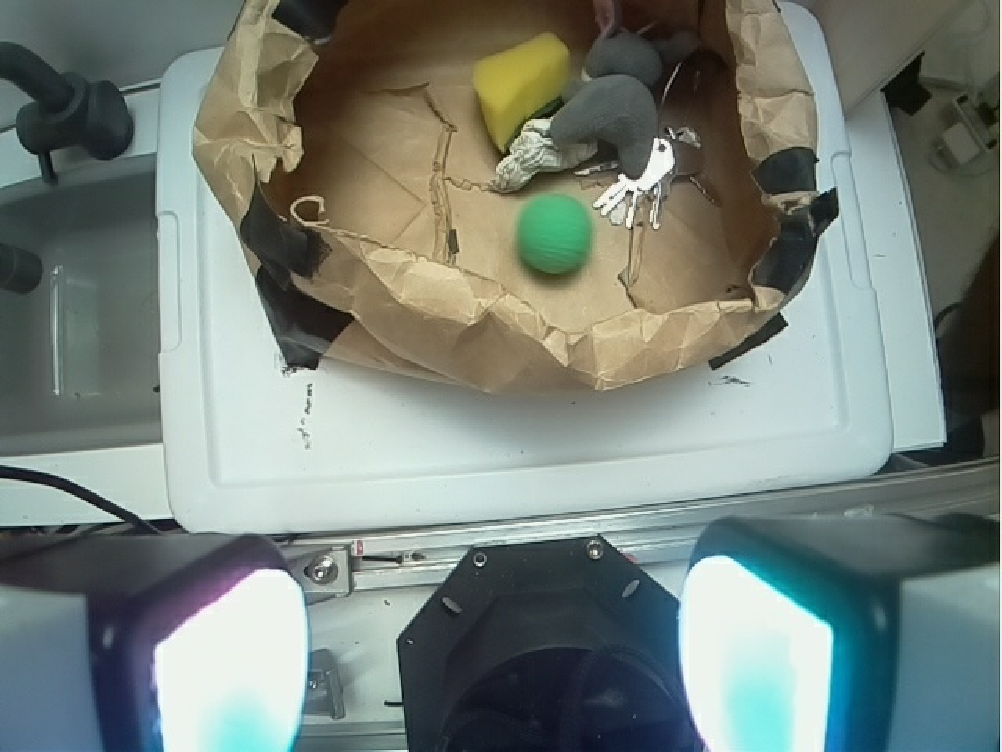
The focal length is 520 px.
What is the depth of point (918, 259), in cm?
28.7
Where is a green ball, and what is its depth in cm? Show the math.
Position in the image: (555, 223)
Edges: (555, 195), (555, 273)
Apparent span = 273 - 195 = 78 px
True span: about 4.0 cm
Distance = focal length * true span / apparent span = 520 * 4.0 / 78 = 26.7 cm
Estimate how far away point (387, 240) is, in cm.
29.4
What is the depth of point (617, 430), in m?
0.284
